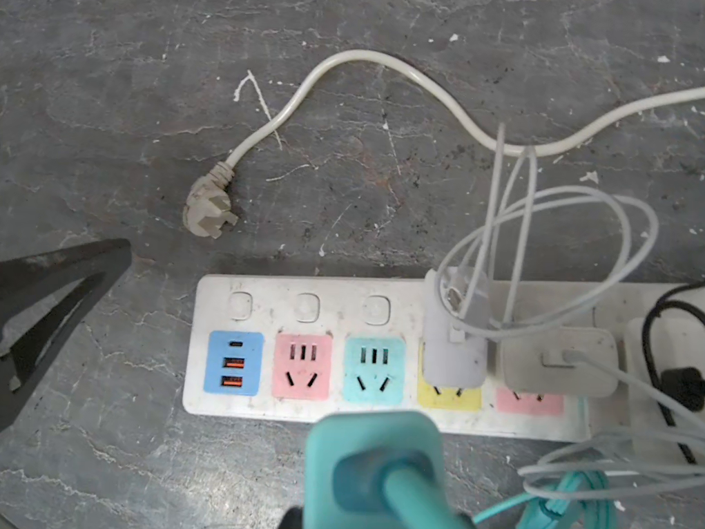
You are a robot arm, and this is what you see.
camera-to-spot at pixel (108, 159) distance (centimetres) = 36.9
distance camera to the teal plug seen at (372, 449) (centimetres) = 8.4
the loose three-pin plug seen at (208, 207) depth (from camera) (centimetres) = 31.2
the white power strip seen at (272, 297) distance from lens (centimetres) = 28.1
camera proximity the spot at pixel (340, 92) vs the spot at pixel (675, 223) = spot at pixel (675, 223)
